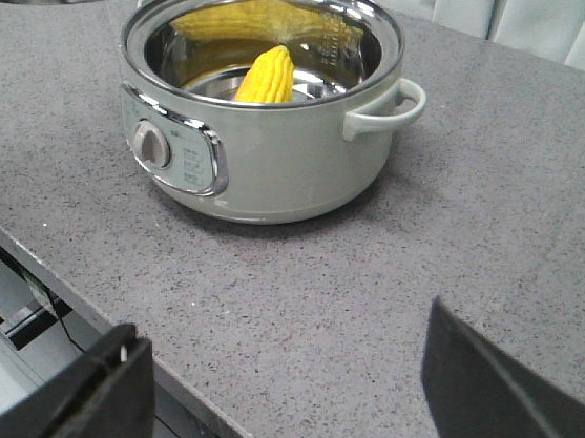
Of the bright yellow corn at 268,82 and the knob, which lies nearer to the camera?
knob

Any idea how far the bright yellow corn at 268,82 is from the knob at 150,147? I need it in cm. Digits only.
13.4

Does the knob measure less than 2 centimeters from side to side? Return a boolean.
False

